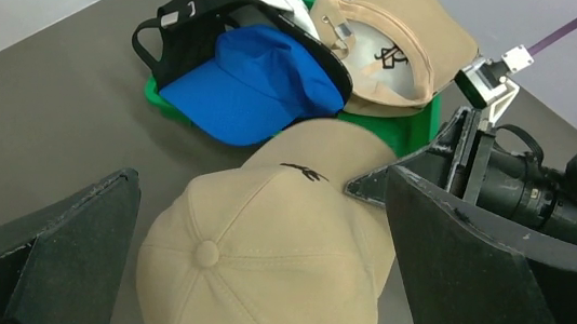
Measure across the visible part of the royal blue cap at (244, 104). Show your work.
Actual size: about 14.3 cm
Edges: (212, 135), (305, 49)
Size in pixels = sqrt((305 - 212)^2 + (135 - 49)^2) = 127 px
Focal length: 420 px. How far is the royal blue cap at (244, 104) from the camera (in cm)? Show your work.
Distance = focal length * actual size / size in pixels = 420 * 14.3 / 127 = 47.3 cm
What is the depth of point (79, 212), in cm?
10.3
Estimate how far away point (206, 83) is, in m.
0.52
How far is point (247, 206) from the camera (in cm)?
28.9
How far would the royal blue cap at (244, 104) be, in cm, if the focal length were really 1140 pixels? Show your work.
Distance = focal length * actual size / size in pixels = 1140 * 14.3 / 127 = 128.4 cm
